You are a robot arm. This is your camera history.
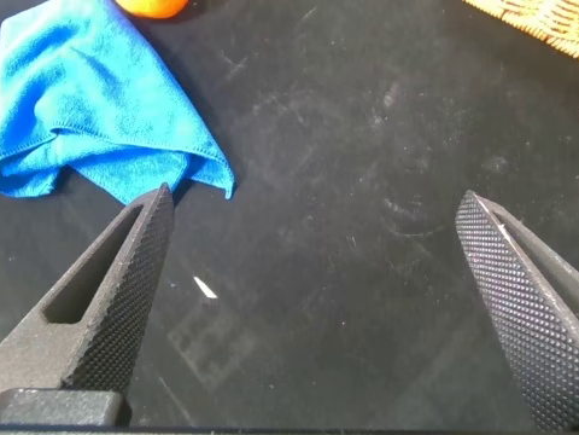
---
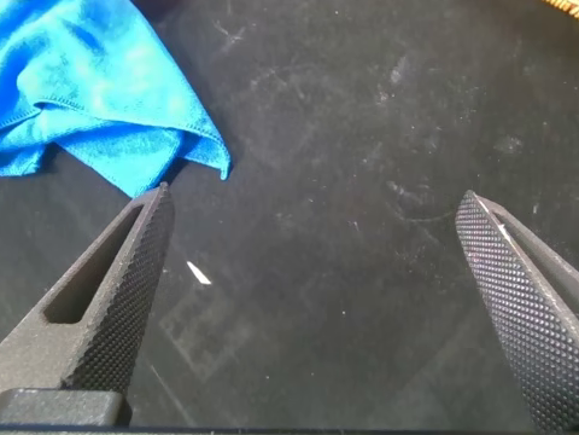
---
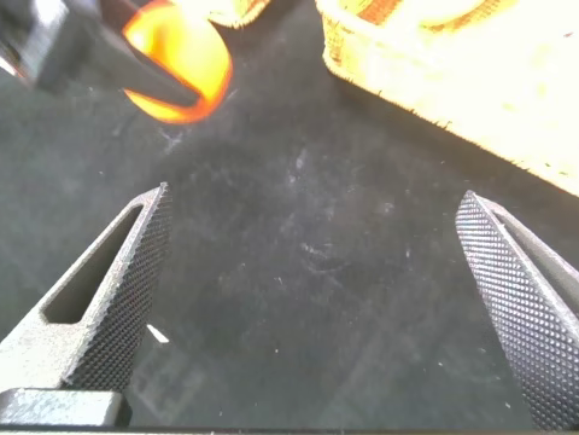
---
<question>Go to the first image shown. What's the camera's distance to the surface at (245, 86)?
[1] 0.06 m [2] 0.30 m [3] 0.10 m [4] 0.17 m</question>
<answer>2</answer>
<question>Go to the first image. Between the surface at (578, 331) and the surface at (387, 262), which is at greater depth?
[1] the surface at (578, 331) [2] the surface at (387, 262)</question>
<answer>2</answer>
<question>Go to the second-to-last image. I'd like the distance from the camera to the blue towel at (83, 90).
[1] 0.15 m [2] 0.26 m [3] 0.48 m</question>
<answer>2</answer>
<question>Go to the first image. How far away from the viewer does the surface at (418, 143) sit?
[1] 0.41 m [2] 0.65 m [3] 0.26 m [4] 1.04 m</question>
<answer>3</answer>
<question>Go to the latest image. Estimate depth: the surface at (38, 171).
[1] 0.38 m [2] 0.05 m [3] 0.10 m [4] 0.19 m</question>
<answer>1</answer>
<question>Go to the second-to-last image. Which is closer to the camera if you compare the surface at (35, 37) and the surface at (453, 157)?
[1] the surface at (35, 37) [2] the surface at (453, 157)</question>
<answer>2</answer>
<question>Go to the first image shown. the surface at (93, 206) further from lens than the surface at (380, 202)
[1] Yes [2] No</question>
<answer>1</answer>
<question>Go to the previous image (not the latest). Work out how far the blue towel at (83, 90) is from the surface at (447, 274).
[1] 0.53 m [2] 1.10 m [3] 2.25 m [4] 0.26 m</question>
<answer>4</answer>
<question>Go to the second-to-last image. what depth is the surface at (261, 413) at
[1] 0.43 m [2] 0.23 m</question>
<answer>2</answer>
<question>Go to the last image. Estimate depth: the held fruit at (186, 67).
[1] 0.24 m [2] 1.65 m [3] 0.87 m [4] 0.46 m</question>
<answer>1</answer>
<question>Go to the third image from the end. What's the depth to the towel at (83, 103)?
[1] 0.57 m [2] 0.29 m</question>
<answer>2</answer>
